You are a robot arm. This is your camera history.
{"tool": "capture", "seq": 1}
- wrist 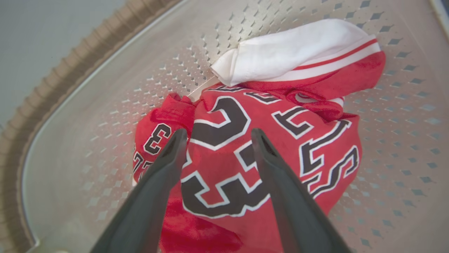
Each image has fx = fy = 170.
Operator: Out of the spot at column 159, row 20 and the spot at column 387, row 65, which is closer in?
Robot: the spot at column 159, row 20
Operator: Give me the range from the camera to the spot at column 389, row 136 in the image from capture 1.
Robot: 16.3 centimeters
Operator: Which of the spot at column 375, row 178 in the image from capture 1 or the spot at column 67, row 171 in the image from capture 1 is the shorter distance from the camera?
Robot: the spot at column 67, row 171 in the image from capture 1
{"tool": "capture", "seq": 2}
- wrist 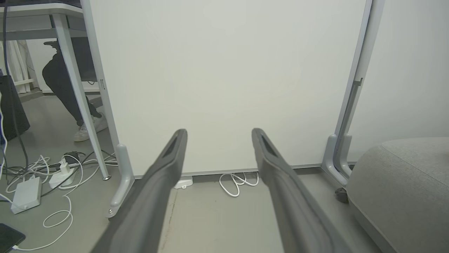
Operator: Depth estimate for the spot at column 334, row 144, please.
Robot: 81.3 centimeters
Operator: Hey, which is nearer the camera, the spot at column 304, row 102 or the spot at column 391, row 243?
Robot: the spot at column 391, row 243
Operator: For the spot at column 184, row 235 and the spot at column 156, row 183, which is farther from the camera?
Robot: the spot at column 184, row 235
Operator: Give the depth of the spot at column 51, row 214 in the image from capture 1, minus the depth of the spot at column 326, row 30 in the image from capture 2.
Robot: -51.2 centimeters
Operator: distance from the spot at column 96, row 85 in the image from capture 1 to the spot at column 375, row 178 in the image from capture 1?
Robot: 25.2 centimeters
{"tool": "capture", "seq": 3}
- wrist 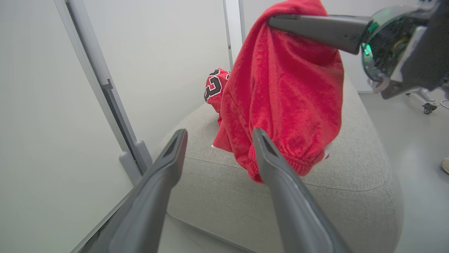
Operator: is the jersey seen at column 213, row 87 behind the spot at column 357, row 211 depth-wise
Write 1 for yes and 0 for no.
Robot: 1
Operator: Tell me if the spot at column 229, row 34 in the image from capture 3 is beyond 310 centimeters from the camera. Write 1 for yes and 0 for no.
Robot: 0
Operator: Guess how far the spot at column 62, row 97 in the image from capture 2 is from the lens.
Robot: 116.0 centimeters
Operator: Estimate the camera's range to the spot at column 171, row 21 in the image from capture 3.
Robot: 80.0 centimeters
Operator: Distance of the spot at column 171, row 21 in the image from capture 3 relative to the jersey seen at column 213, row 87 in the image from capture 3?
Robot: 61.7 centimeters
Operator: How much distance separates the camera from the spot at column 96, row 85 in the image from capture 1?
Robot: 11.4 centimeters
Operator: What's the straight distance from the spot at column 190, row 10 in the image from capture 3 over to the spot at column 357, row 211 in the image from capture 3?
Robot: 106.8 centimeters
